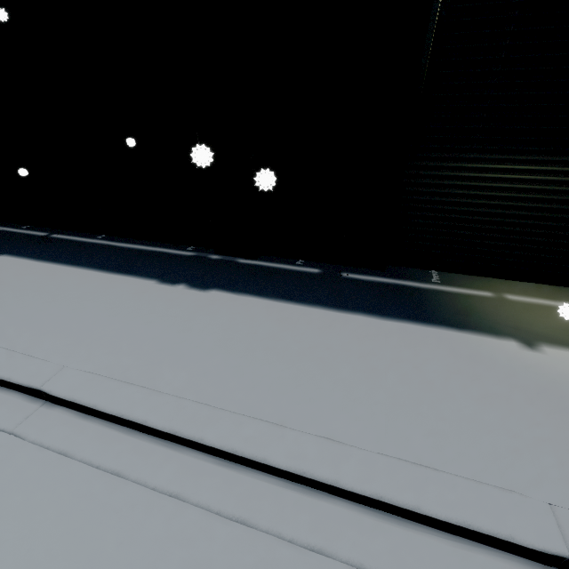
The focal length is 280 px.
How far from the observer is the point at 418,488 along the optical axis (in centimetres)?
233

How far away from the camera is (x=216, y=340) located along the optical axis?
3896mm

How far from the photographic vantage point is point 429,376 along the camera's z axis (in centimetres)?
335

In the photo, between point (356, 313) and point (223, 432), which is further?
point (356, 313)

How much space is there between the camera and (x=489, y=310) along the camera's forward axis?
441cm

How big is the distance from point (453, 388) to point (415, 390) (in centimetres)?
45

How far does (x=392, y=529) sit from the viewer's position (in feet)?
7.52

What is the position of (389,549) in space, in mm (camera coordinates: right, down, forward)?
(806, 2031, 2178)

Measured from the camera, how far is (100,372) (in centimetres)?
342

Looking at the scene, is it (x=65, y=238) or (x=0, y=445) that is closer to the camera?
(x=0, y=445)

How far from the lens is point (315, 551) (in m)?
2.20

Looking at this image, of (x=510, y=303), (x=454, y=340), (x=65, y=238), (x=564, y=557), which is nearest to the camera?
(x=564, y=557)

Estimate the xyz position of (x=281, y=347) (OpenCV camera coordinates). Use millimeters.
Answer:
(-41, 835, 3789)

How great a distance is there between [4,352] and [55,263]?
2.79m

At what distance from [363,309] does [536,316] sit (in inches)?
101

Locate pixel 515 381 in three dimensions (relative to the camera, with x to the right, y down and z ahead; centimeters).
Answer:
(266, 112, 328)

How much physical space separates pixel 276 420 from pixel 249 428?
276 millimetres

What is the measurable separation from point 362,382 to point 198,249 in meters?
4.66

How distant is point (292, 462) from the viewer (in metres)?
2.52

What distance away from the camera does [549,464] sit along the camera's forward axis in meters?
2.52

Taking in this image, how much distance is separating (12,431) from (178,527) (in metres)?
2.16

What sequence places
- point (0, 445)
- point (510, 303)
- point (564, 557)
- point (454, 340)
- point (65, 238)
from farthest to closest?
point (65, 238) > point (510, 303) > point (454, 340) > point (0, 445) > point (564, 557)

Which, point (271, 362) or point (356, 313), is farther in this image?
point (356, 313)
